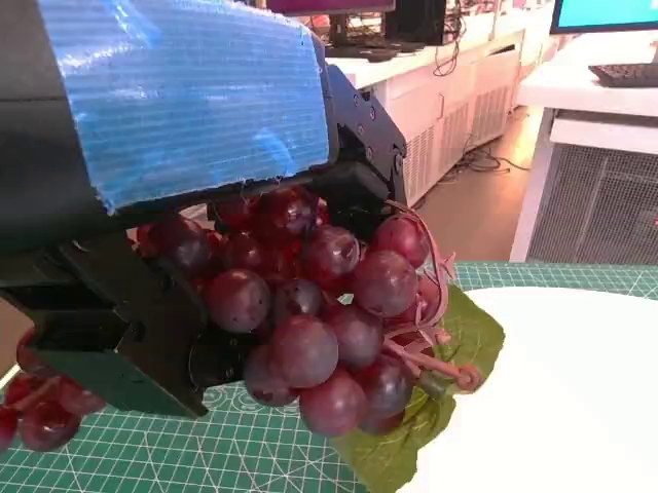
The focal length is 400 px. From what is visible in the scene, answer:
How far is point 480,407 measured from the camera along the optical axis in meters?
0.26

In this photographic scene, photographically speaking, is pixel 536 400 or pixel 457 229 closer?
pixel 536 400

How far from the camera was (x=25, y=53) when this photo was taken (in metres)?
0.05

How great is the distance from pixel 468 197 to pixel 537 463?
5.676 ft

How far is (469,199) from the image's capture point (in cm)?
181.6

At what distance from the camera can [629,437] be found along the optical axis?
0.782 feet

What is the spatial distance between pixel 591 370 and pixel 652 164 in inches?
39.99

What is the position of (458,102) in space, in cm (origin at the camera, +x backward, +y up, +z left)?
(-178.7, 65.5, -58.0)

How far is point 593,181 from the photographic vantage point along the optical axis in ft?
3.55

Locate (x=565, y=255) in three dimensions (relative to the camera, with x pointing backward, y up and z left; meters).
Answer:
(-1.210, -0.018, -0.721)

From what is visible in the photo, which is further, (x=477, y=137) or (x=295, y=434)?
(x=477, y=137)

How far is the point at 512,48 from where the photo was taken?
6.988 ft

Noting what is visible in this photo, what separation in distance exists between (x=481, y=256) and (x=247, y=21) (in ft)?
4.82

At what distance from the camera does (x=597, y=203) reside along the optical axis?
1.10 meters

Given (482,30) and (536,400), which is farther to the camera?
(482,30)

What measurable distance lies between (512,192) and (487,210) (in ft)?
0.79

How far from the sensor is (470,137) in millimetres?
2069
